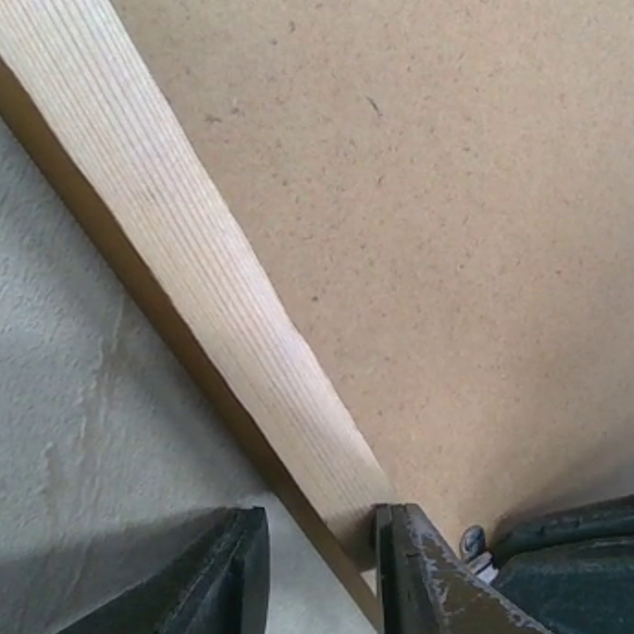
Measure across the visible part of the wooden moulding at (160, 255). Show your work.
True size ≈ 2.0 cm
Opposite edges: (123, 283), (227, 207)
Apparent size = √((227 - 123)² + (283 - 207)²) = 129 px
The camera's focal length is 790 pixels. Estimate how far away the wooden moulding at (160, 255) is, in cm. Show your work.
Depth = focal length · true size / apparent size = 790 · 2.0 / 129 = 12.2 cm
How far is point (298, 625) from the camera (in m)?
0.17
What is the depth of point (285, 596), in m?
0.17
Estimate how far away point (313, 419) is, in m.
0.14
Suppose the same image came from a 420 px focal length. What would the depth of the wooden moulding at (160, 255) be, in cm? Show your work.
Depth = focal length · true size / apparent size = 420 · 2.0 / 129 = 6.5 cm
